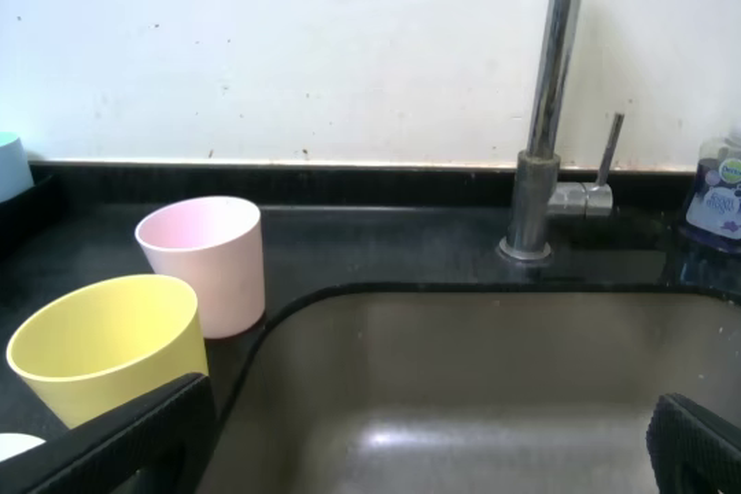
Input: How much more must the gripper move forward for its fingers to be level with the faucet at pixel column 545, row 137, in centimetres?
Output: 31.3 centimeters
Input: How far ahead, along the approach direction, is the yellow cup at pixel column 111, row 351 from the gripper fingers, in centimetres?
Output: 11.0 centimeters
Input: how far sideways is the faucet at pixel column 545, row 137 from the tool tip
[centimetres]
Output: 9.1 centimeters to the right
Input: Along the line the hand is pointing, how far ahead of the fingertips does the pink cup at pixel column 202, row 261 lie, in centimetres?
Output: 16.9 centimeters
Input: Work out how far left or right the yellow cup at pixel column 111, row 351 is from the claw. [centimetres]
Output: 17.5 centimeters to the left
Input: If I wanted my jaws lined up with the pink cup at pixel column 202, row 261, how far would I slide sideways, in centimetres?
Output: 14.8 centimeters to the left
